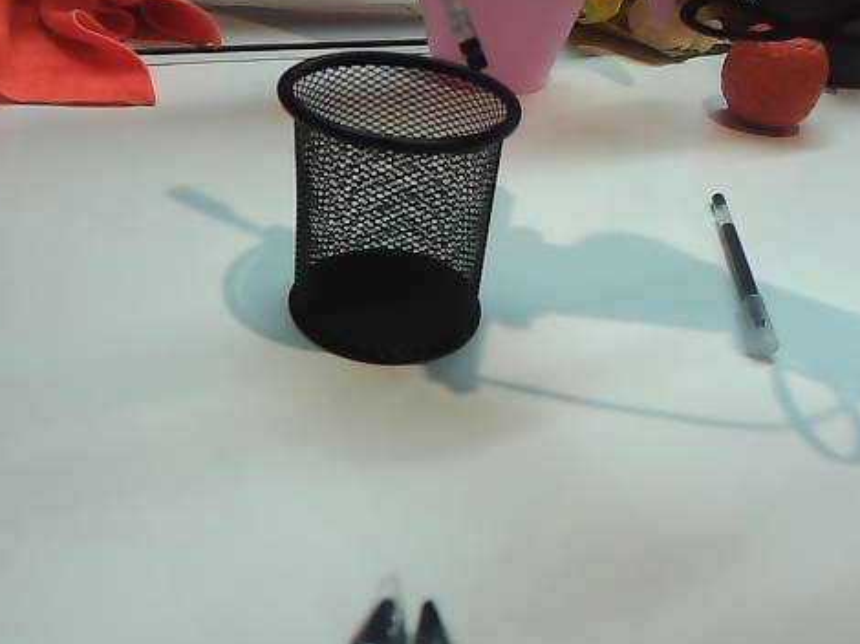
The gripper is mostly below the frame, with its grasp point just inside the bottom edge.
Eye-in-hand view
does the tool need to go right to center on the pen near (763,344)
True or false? True.
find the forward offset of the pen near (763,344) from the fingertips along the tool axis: ~10.3 inches.
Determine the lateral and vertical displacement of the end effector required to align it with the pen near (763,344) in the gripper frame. 5.3 inches right and 4.8 inches down.
